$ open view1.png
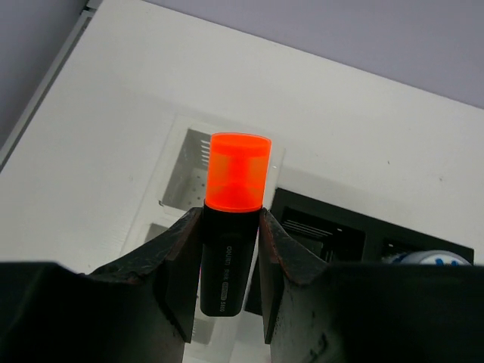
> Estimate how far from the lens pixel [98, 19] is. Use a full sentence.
From where the picture was taken, pixel [98, 19] is about 453 mm away.
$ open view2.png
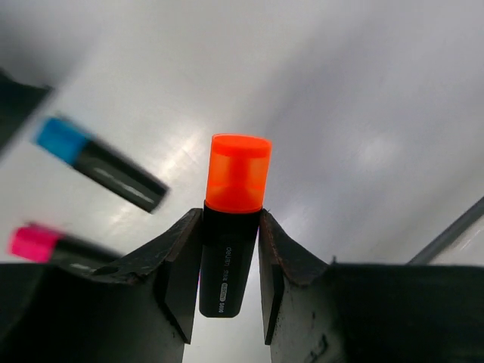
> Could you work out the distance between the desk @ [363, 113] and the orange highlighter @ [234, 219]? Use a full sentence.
From the desk @ [363, 113] to the orange highlighter @ [234, 219] it is 168 mm.
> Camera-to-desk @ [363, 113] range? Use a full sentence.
Along the camera's viewing axis, the desk @ [363, 113] is 241 mm out.
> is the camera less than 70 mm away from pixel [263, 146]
No
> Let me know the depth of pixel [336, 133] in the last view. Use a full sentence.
The camera sees pixel [336, 133] in the last view at a depth of 244 mm.
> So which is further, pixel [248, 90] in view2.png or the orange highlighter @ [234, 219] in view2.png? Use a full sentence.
Looking at pixel [248, 90] in view2.png and the orange highlighter @ [234, 219] in view2.png, the one further back is pixel [248, 90] in view2.png.
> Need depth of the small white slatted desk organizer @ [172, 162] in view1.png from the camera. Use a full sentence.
The range from the camera to the small white slatted desk organizer @ [172, 162] in view1.png is 261 mm.
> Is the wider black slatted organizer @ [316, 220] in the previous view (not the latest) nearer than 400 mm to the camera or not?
Yes
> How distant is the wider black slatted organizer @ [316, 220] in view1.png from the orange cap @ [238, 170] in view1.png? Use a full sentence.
The vector from the orange cap @ [238, 170] in view1.png to the wider black slatted organizer @ [316, 220] in view1.png has a length of 164 mm.
